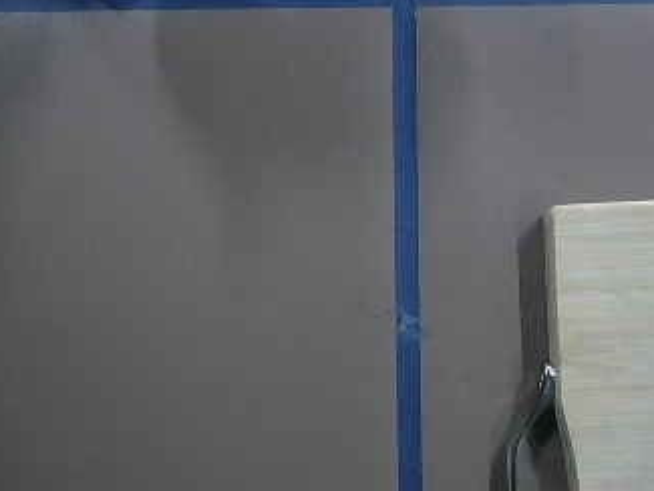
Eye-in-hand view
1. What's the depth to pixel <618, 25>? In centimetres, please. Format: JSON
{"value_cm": 37.7}
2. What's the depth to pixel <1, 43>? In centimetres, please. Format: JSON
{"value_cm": 39.3}
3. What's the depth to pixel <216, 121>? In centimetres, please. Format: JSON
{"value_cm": 38.5}
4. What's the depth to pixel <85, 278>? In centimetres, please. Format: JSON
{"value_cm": 38.3}
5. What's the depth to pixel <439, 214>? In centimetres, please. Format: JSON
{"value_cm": 37.6}
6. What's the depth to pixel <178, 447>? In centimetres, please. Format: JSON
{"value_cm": 37.5}
